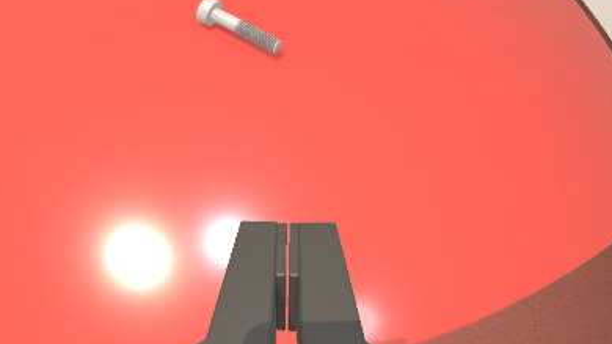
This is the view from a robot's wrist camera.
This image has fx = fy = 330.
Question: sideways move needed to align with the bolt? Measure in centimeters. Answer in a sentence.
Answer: I'd say 6.2 centimeters to the left.

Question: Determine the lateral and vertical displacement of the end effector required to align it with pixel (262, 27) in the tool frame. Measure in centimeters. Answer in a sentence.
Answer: Move the gripper 2.5 centimeters to the left and 4.0 centimeters up.

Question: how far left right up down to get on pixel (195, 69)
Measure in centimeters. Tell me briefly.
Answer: 7.4 centimeters to the left and 1.3 centimeters up, roughly.

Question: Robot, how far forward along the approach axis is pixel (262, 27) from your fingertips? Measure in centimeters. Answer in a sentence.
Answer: I'd say 22.7 centimeters.

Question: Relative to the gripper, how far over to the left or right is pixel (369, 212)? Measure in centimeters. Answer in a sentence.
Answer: It's 5.3 centimeters to the right.

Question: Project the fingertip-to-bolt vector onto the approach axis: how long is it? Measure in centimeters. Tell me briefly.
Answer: 20.8 centimeters or so.

